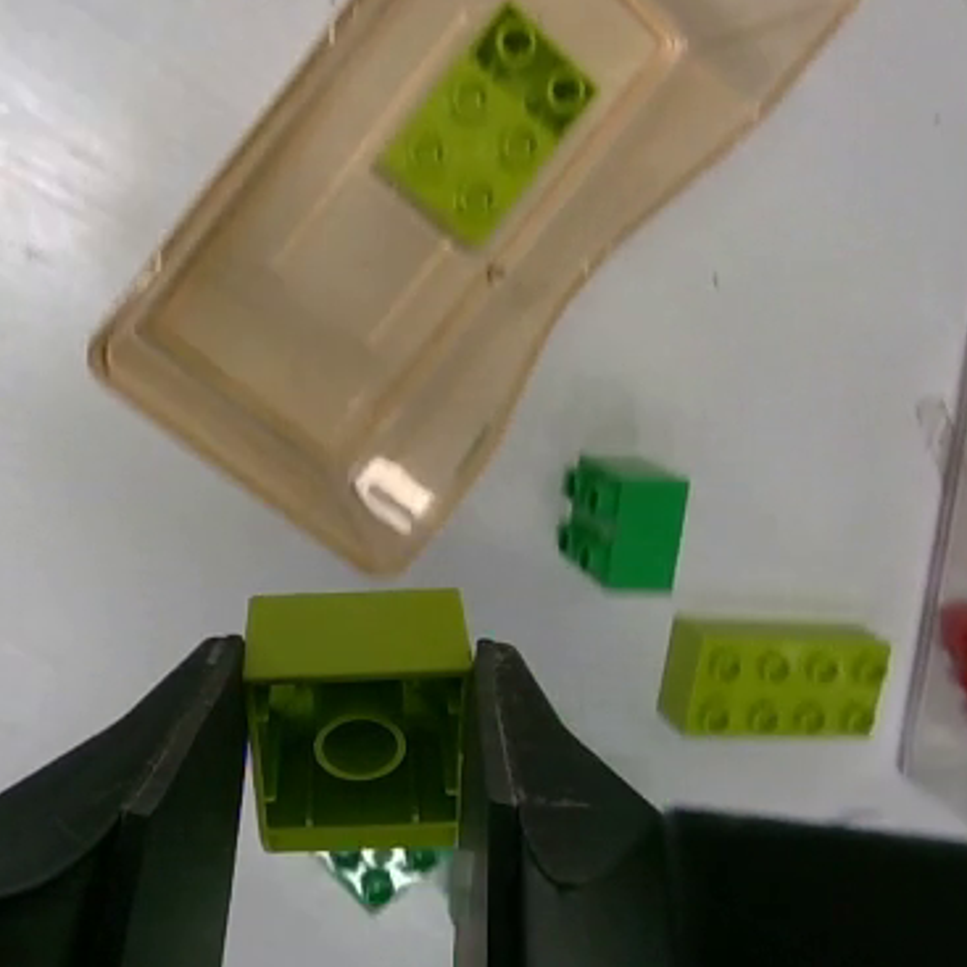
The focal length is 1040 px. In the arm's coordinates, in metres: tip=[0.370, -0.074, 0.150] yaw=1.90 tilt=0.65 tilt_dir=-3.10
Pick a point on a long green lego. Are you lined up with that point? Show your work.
Long green lego: at (470, 148)
Spot straight below the gripper: (326, 670)
Error right in the picture ~ 0.053 m
Error up in the picture ~ 0.084 m
Picture right, in the arm's axes = (cos(yaw), sin(yaw)) = (cos(1.90), sin(1.90)) = (-0.323, 0.946)
Picture up, in the arm's axes = (-sin(yaw), cos(yaw)) = (-0.946, -0.323)
Move = error right * picture right + error up * picture up = 0.053 * (-0.323, 0.946) + 0.084 * (-0.946, -0.323) = (-0.097, 0.023) m
Goal = tip + move = (0.370, -0.074) + (-0.097, 0.023) = (0.273, -0.051) m
Distance to move = sqrt((-0.097)**2 + 0.023**2) = 0.100 m
Lined up (within 0.02 m)? 0.100 >= 0.02, so no
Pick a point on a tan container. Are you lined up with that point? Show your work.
Tan container: at (325, 341)
Spot straight below the gripper: (326, 670)
Error right in the picture ~ 0.024 m
Error up in the picture ~ 0.038 m
Picture right, in the arm's axes = (cos(yaw), sin(yaw)) = (cos(1.90), sin(1.90)) = (-0.323, 0.946)
Picture up, in the arm's axes = (-sin(yaw), cos(yaw)) = (-0.946, -0.323)
Move = error right * picture right + error up * picture up = 0.024 * (-0.323, 0.946) + 0.038 * (-0.946, -0.323) = (-0.044, 0.010) m
Goal = tip + move = (0.370, -0.074) + (-0.044, 0.010) = (0.326, -0.064) m
Distance to move = sqrt((-0.044)**2 + 0.010**2) = 0.045 m
Lined up (within 0.02 m)? 0.045 >= 0.02, so no
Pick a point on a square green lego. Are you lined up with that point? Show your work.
Square green lego: at (623, 530)
Spot straight below the gripper: (326, 670)
Error right in the picture ~ 0.096 m
Error up in the picture ~ -0.009 m, ignoring height (the point only appears above the landing spot because of the viewpoint)
Picture right, in the arm's axes = (cos(yaw), sin(yaw)) = (cos(1.90), sin(1.90)) = (-0.323, 0.946)
Picture up, in the arm's axes = (-sin(yaw), cos(yaw)) = (-0.946, -0.323)
Move = error right * picture right + error up * picture up = 0.096 * (-0.323, 0.946) + (-0.009) * (-0.946, -0.323) = (-0.022, 0.094) m
Goal = tip + move = (0.370, -0.074) + (-0.022, 0.094) = (0.348, 0.020) m
Distance to move = sqrt((-0.022)**2 + 0.094**2) = 0.097 m
Lined up (within 0.02 m)? 0.097 >= 0.02, so no
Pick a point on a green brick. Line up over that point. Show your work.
Green brick: at (741, 678)
Spot straight below the gripper: (326, 670)
Error right in the picture ~ 0.143 m
Error up in the picture ~ -0.057 m
Picture right, in the arm's axes = (cos(yaw), sin(yaw)) = (cos(1.90), sin(1.90)) = (-0.323, 0.946)
Picture up, in the arm's axes = (-sin(yaw), cos(yaw)) = (-0.946, -0.323)
Move = error right * picture right + error up * picture up = 0.143 * (-0.323, 0.946) + (-0.057) * (-0.946, -0.323) = (0.008, 0.154) m
Goal = tip + move = (0.370, -0.074) + (0.008, 0.154) = (0.378, 0.080) m
Distance to move = sqrt(0.008**2 + 0.154**2) = 0.154 m
Lined up already (within 0.02 m)? 0.154 >= 0.02, so no
